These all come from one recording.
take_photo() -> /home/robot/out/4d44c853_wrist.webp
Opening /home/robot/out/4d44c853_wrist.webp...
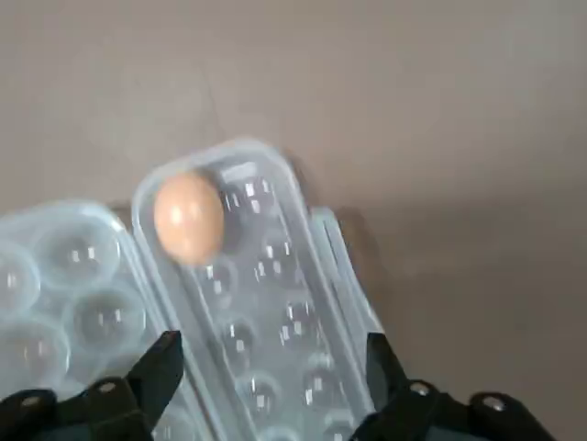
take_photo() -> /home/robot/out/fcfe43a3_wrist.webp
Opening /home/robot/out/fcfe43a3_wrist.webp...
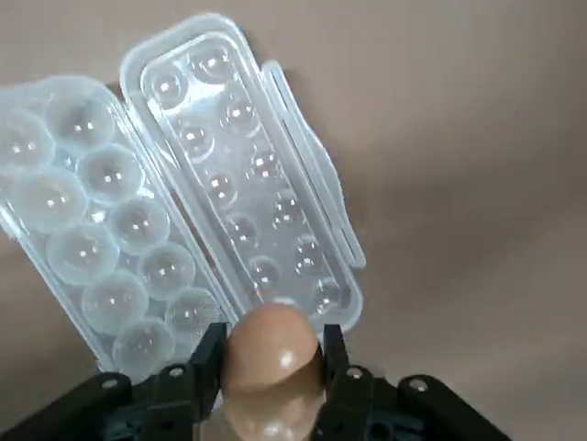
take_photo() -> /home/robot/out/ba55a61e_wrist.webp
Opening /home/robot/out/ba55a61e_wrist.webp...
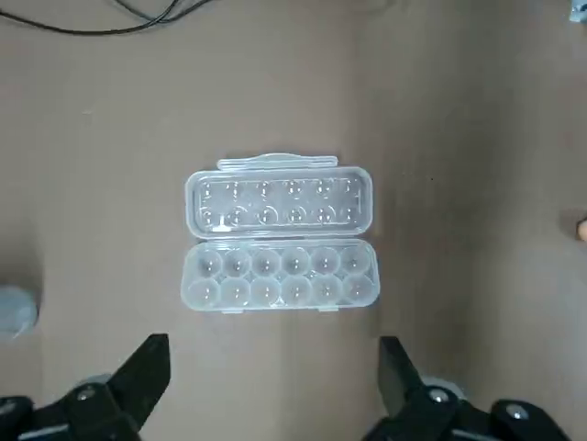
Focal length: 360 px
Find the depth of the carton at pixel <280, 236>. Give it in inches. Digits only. 23.3
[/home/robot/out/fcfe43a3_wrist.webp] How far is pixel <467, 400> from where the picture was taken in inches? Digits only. 15.4
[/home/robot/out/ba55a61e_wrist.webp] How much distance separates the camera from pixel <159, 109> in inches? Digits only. 23.1
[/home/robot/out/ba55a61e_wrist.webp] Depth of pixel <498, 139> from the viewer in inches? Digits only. 23.0
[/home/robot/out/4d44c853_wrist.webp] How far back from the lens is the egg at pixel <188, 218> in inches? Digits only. 8.2
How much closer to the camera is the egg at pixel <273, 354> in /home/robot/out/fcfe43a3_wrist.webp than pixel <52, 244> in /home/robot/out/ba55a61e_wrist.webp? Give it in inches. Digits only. 18.5
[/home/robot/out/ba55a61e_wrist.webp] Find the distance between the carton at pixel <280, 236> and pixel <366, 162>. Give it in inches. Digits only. 7.4
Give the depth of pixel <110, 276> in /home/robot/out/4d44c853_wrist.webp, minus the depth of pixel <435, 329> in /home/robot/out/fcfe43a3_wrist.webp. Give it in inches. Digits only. -5.1
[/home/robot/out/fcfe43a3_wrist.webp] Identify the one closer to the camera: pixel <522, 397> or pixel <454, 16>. pixel <454, 16>
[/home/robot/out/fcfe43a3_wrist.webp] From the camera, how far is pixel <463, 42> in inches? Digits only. 12.1
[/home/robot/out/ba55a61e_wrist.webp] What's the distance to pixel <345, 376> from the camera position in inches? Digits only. 23.8
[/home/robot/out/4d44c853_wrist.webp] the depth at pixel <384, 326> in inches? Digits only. 9.9
